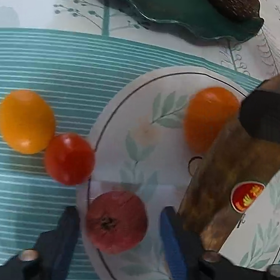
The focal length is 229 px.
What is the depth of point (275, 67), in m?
0.215
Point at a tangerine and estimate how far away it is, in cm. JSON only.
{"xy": [211, 119], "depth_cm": 12.6}
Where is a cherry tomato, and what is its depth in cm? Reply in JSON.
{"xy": [69, 158], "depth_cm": 11.2}
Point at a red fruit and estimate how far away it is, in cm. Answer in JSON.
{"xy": [115, 229], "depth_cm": 11.6}
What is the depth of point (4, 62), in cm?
13.9
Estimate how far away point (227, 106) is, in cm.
12.5
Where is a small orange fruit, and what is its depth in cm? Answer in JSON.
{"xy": [26, 121], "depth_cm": 11.0}
